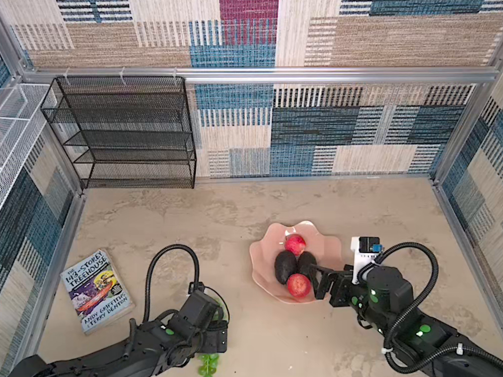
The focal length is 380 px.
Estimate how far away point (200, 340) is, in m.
0.754
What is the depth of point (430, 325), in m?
0.606
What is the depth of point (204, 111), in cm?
107.7
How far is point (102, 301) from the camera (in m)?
0.938
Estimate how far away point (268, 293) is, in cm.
91.8
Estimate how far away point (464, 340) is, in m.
0.566
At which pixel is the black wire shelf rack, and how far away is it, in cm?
(118, 132), 112.9 cm
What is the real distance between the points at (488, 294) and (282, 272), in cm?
57.2
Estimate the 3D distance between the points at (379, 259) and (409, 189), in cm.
61.1
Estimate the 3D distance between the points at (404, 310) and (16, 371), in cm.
54.9
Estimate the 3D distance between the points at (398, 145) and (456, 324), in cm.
55.8
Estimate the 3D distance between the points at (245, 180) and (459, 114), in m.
0.670
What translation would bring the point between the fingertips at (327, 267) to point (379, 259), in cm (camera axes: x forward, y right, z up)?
-12.6, 6.8, 3.2
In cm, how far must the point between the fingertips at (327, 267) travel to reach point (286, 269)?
15.5
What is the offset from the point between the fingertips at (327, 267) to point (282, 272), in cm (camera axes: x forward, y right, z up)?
14.1, -8.3, -3.3
